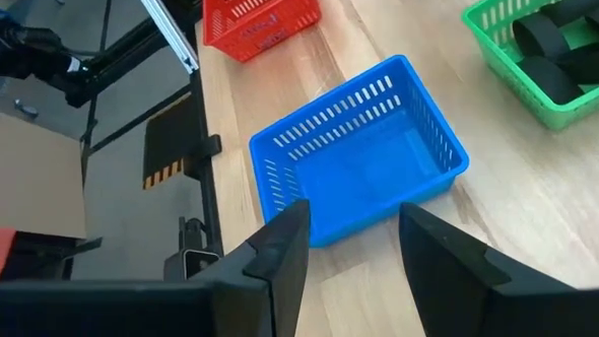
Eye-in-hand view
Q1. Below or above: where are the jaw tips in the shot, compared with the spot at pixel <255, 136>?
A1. The jaw tips appear below the spot at pixel <255, 136> in the shot.

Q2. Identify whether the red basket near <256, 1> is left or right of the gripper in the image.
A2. The answer is left.

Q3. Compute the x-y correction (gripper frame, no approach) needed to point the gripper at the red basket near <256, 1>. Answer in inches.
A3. The gripper should go 4.3 inches left and 4.0 inches up.

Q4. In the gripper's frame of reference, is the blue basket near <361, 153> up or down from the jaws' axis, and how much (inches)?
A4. It's 1.9 inches down.

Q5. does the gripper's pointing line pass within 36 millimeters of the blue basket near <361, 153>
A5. No.

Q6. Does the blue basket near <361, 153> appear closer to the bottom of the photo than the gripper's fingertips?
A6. No.

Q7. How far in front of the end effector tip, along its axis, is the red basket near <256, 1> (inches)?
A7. Estimated 16.4 inches.

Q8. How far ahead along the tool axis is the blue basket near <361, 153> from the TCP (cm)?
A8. The blue basket near <361, 153>: 19.1 centimeters.

